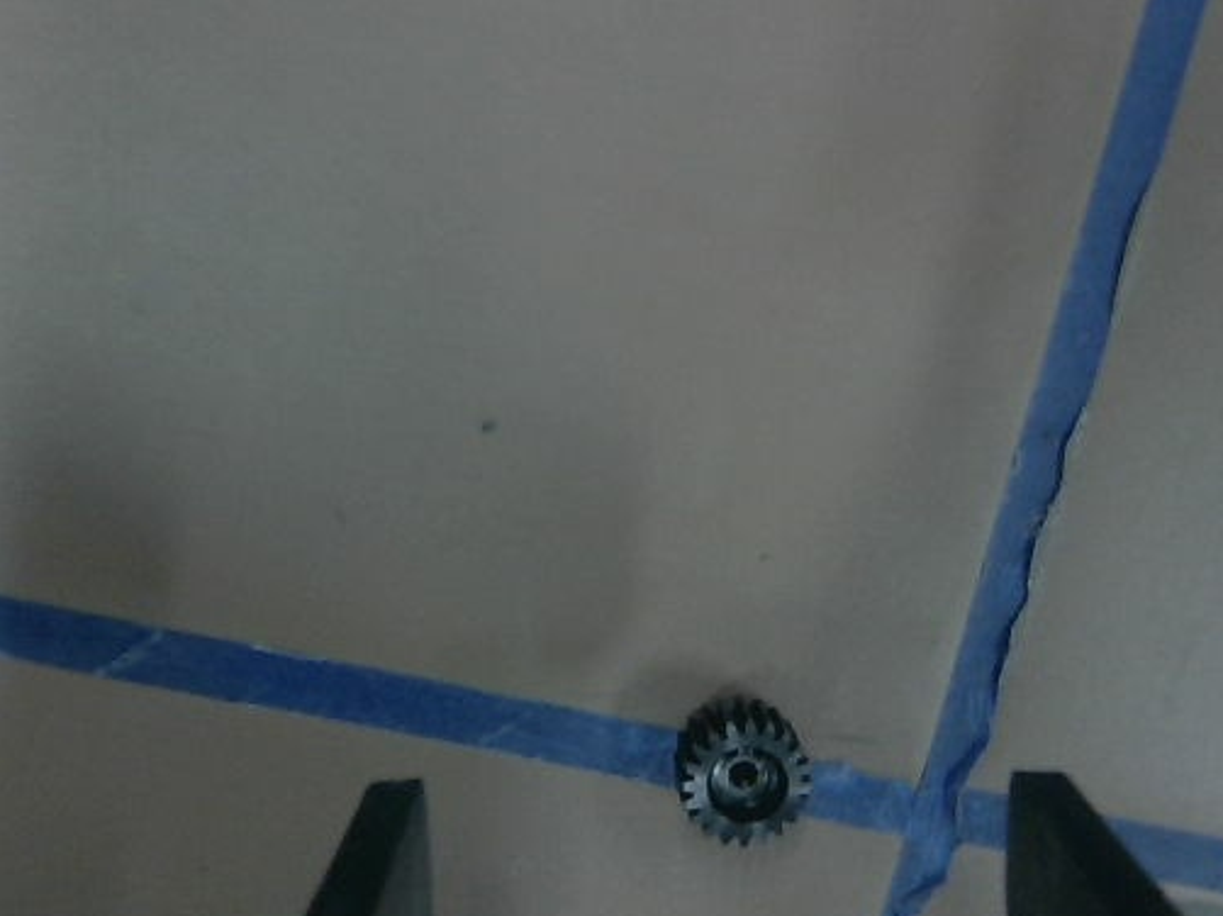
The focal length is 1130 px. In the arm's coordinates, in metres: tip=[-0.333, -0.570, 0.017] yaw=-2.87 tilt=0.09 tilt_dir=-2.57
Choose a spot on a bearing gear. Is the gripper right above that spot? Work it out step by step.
Bearing gear: pixel (744, 771)
Spot straight below the gripper: (685, 737)
Offset right in the image ≈ 0.010 m
Offset up in the image ≈ -0.007 m
Image right, in the arm's axes = (cos(yaw), sin(yaw)) = (cos(-2.87), sin(-2.87)) = (-0.963, -0.268)
Image up, in the arm's axes = (-sin(yaw), cos(yaw)) = (0.268, -0.963)
Move = offset right × image right + offset up × image up = 0.010 × (-0.963, -0.268) + (-0.007) × (0.268, -0.963) = (-0.012, 0.004) m
New position = tip + move = (-0.333, -0.570) + (-0.012, 0.004) = (-0.345, -0.566) m
Distance to move = √((-0.012)² + 0.004²) = 0.013 m
Lined up (within 0.02 m)? 0.013 < 0.02, so yes
